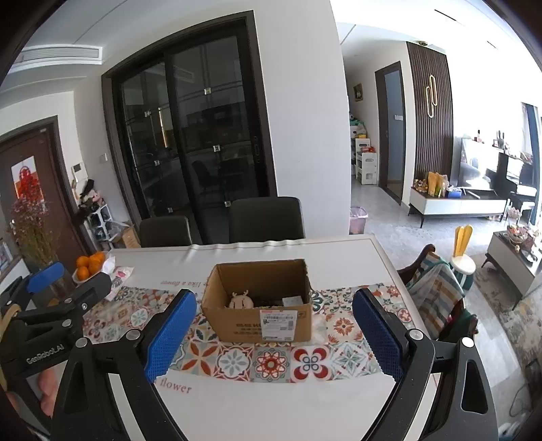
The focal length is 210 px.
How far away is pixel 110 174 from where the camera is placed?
1.624 meters

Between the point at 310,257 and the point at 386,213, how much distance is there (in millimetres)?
2293

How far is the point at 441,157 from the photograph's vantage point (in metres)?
1.981

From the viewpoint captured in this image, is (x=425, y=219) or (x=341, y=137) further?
(x=425, y=219)

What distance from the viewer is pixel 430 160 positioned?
2.038 metres

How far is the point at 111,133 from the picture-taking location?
4.650 ft

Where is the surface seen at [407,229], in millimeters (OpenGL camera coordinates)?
(1598, 54, -2137)

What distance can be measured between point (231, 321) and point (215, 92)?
1680 millimetres

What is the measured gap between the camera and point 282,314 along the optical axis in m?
0.403

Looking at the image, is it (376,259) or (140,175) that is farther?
(140,175)

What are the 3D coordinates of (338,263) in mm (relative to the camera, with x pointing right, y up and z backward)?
(227, -106, -710)

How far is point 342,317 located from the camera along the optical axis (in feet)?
1.689

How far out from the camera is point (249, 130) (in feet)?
4.977

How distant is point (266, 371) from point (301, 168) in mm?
1426

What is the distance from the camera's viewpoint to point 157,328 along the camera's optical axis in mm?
79

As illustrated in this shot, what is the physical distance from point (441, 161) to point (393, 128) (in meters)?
1.262

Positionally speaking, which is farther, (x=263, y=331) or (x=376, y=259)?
(x=376, y=259)
